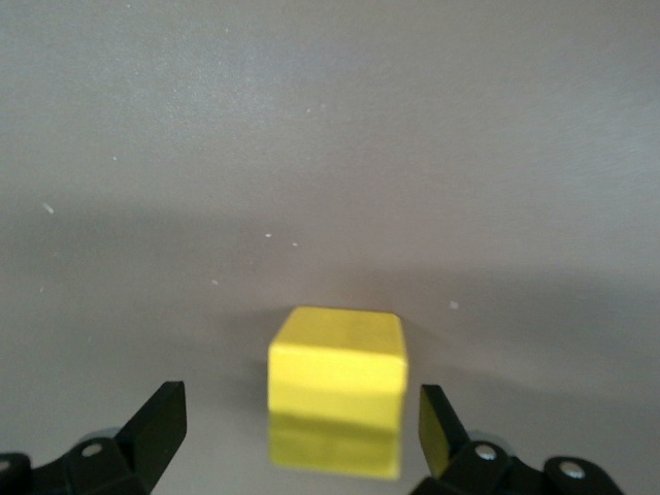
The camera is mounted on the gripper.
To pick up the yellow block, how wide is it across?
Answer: 1.9 inches
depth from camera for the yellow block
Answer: 5.6 inches
